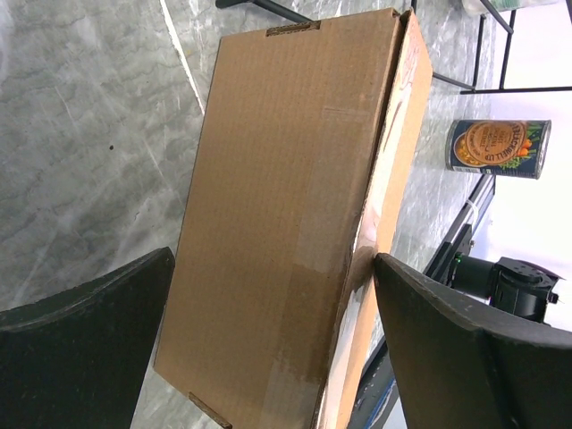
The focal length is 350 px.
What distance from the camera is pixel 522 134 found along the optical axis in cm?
42.2

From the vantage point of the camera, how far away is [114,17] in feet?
0.464

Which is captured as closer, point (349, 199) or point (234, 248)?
point (349, 199)

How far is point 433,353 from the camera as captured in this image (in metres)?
0.088

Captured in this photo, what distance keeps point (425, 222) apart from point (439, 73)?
188mm

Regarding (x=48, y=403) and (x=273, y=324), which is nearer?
(x=48, y=403)

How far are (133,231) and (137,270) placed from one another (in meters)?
0.055

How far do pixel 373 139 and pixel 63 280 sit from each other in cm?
13.7

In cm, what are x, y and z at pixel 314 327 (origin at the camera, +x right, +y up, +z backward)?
(1.1, -4.1, -12.8)

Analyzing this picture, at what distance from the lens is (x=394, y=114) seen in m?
0.130

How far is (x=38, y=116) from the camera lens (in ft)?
0.422

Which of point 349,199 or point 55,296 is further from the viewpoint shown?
point 349,199

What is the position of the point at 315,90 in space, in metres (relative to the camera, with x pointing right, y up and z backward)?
(0.012, 0.050, -0.138)

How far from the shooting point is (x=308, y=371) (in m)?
0.128

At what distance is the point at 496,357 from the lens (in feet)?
0.204

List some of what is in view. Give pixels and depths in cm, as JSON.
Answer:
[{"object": "brown box", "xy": [286, 214], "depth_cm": 14.0}, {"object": "can", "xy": [497, 148], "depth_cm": 43.9}]

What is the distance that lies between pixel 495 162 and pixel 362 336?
391mm

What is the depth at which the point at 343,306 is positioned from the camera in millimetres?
125
